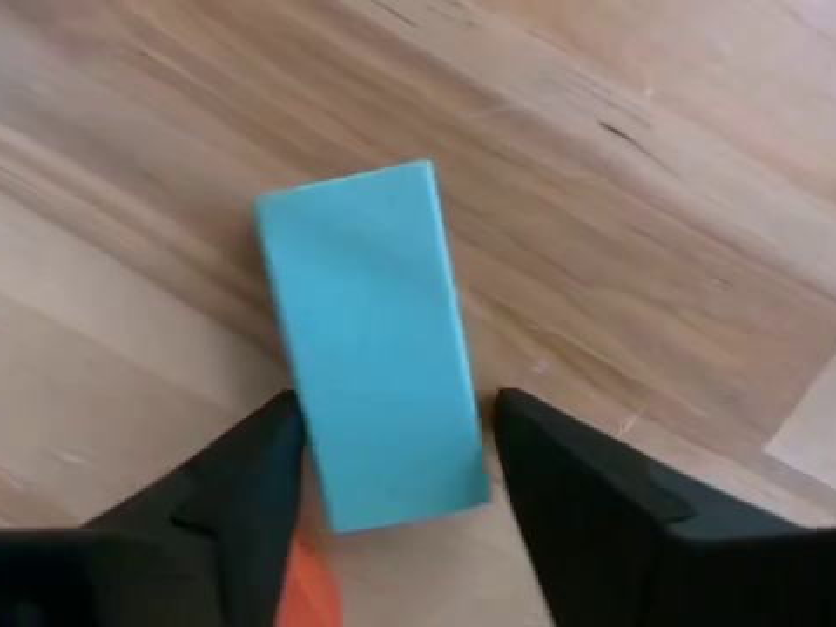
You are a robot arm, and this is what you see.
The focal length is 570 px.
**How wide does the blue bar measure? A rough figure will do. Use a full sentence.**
The estimated width of the blue bar is 0.03 meters.

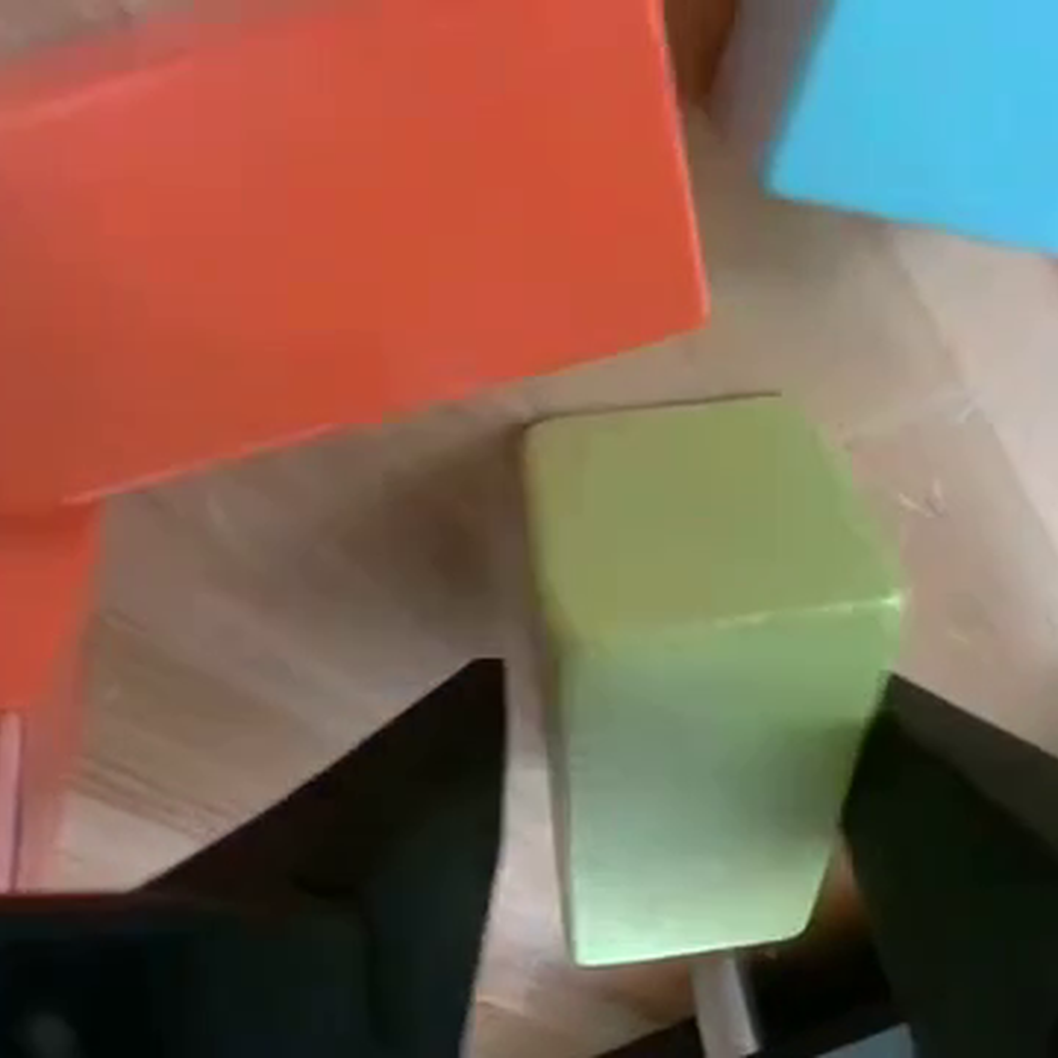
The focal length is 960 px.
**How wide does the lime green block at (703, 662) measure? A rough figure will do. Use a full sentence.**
The estimated width of the lime green block at (703, 662) is 0.03 meters.

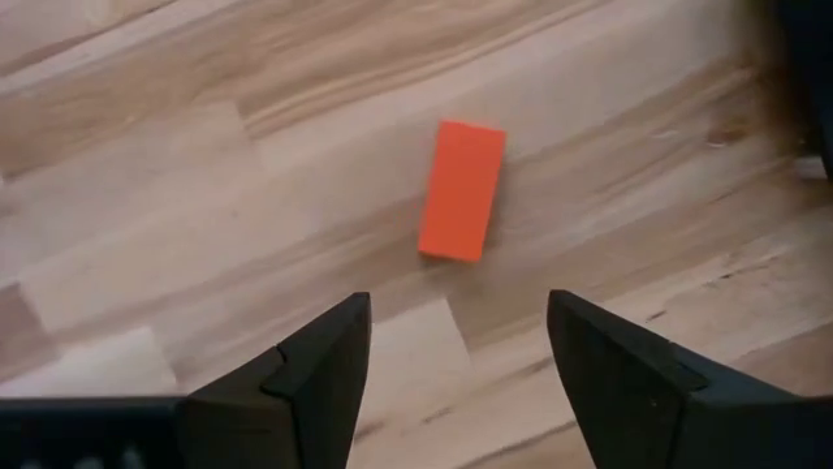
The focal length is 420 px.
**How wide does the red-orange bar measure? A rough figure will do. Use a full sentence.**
The estimated width of the red-orange bar is 0.03 meters.

